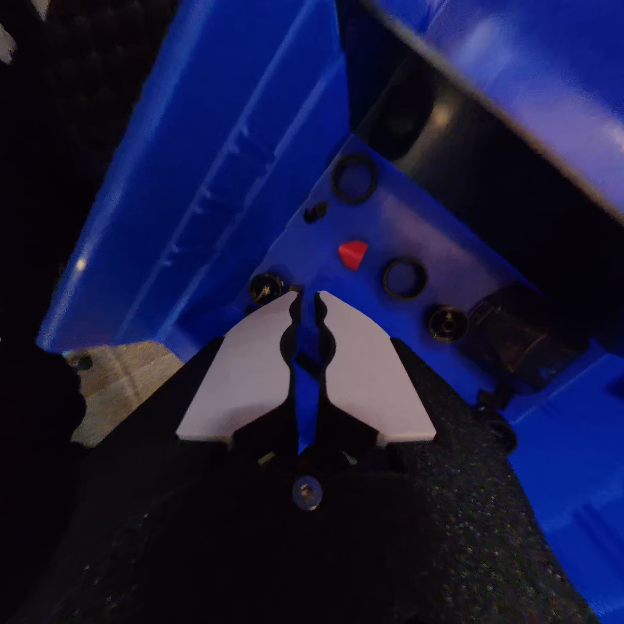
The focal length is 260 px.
Range to the black divider at (506, 169) (inches)? Return JSON.
Answer:
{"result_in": 3.3}
What depth would a depth sensor at the camera report for the spot at (120, 53) (inches)? Return JSON.
Answer:
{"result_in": 5.6}
Can you tell how far the blue parts bin at (209, 189) is from the camera (inches)? Return JSON.
Answer:
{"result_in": 3.6}
What depth would a depth sensor at the camera report for the spot at (40, 387) (inches)? Return JSON.
Answer:
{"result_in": 8.0}
distance camera the spot at (554, 211)
Report lengths in inches. Return JSON.
Answer:
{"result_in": 3.2}
Which lies at the greater depth: the spot at (409, 30) or the spot at (313, 428)? Return JSON.
Answer:
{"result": "spot at (313, 428)"}
Give me the range from the camera to the spot at (254, 136). Report lengths in inches. Return JSON.
Answer:
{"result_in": 3.5}
Let me know the depth of the spot at (392, 434). Report lengths in inches. Return JSON.
Answer:
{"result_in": 2.5}
